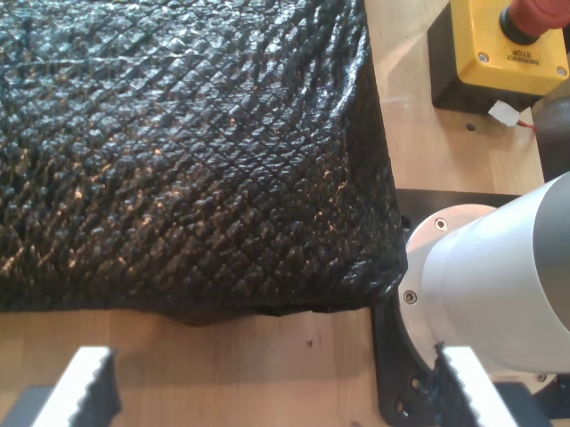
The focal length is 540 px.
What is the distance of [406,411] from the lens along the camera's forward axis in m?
0.320

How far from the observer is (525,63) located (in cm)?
35.0

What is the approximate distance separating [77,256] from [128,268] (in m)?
0.019

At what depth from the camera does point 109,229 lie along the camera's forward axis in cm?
21.3

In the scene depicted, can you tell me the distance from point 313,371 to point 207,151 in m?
0.152

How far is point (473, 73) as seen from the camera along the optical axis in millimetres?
351

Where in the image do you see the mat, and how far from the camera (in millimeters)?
(178,160), 228 millimeters

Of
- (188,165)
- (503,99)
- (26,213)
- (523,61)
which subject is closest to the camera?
(26,213)

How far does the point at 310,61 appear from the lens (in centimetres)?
27.2

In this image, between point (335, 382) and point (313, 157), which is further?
point (335, 382)

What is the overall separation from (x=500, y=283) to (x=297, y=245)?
10.1 centimetres

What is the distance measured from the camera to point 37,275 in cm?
20.5

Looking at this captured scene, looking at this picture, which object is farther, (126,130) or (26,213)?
(126,130)

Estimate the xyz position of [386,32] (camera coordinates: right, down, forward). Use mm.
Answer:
(75, -137, 405)

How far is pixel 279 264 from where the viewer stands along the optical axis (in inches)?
8.95

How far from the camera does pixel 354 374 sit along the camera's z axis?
0.321 m

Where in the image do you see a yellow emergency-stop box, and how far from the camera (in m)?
[504, 44], 0.349 m

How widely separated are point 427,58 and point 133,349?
0.950ft

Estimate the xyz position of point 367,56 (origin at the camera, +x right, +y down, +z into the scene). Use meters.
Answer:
(0.043, -0.086, 0.291)
